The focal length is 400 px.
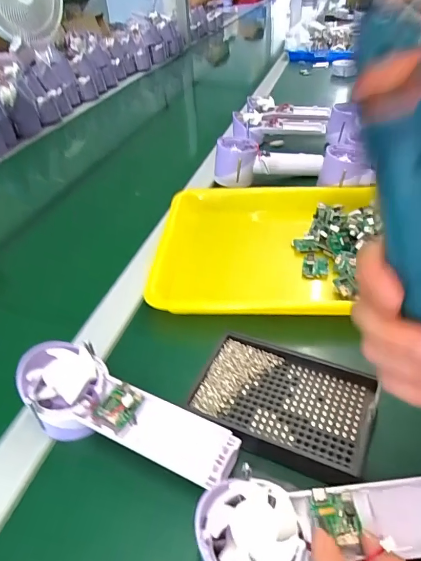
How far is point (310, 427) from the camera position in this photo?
30.3 cm

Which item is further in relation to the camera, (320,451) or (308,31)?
(308,31)

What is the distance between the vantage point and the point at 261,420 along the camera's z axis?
0.31m

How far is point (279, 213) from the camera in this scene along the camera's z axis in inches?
22.65

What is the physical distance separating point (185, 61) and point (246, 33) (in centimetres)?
134.5

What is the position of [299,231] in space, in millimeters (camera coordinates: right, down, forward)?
(129, -71, 582)

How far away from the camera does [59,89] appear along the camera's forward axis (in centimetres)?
95.2

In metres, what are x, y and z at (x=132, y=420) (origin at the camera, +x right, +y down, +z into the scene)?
(-0.059, 0.107, 0.308)

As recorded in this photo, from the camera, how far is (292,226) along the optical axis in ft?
1.90

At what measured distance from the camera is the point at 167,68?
1346 mm

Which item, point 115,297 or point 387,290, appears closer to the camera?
point 387,290

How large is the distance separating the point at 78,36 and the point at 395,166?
3.693 ft

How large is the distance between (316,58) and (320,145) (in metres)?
0.62

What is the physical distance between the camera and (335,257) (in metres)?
0.47

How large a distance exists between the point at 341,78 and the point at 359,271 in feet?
3.50

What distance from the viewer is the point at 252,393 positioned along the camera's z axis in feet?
1.08

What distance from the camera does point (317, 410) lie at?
314mm

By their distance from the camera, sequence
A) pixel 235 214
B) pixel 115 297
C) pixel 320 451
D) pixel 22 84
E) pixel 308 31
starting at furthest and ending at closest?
pixel 308 31
pixel 22 84
pixel 235 214
pixel 115 297
pixel 320 451

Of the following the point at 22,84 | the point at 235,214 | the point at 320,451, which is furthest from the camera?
the point at 22,84

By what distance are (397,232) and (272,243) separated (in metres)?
0.40

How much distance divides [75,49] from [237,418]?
1091 mm

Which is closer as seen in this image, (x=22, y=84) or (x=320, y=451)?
(x=320, y=451)

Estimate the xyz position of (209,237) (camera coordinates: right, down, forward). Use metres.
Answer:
(0.000, -0.063, 0.597)
